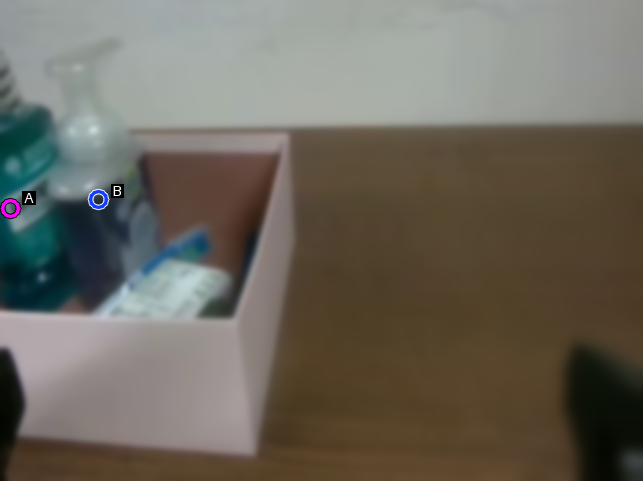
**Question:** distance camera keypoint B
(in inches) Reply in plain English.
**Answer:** The camera is 12.9 inches from keypoint B.

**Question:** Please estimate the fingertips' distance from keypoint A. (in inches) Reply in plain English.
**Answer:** Looks like 11.0 inches.

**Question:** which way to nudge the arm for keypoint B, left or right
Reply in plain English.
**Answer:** left

